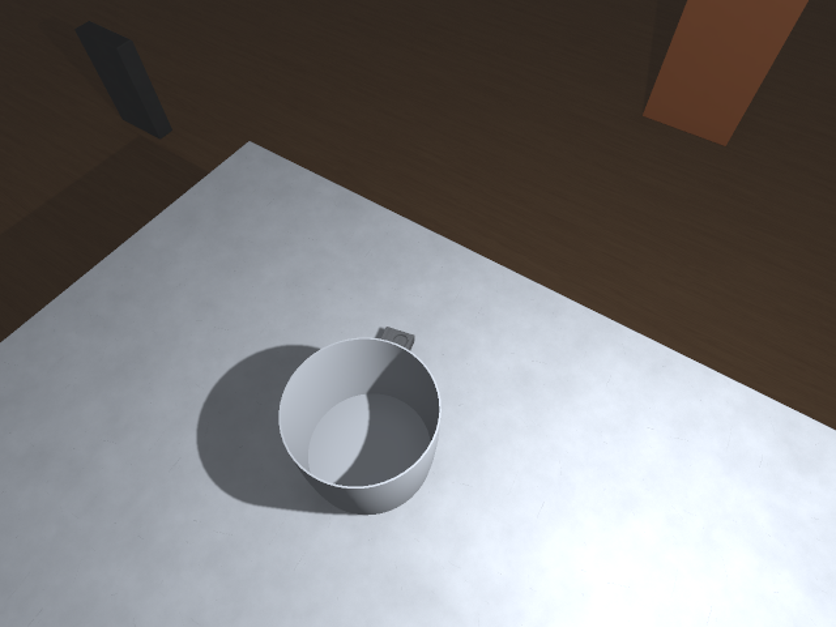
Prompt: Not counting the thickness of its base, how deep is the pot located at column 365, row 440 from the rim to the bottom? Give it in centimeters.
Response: roughly 15 cm

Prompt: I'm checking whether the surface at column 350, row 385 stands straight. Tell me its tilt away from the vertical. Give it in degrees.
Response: roughly 5 degrees

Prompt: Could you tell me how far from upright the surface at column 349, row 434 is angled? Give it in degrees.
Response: roughly 90 degrees

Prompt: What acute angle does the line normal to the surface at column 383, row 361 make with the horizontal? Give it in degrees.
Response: roughly 2 degrees

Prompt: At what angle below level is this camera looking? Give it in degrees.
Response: roughly 57 degrees

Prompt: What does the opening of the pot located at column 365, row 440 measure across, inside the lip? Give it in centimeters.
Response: roughly 20 cm

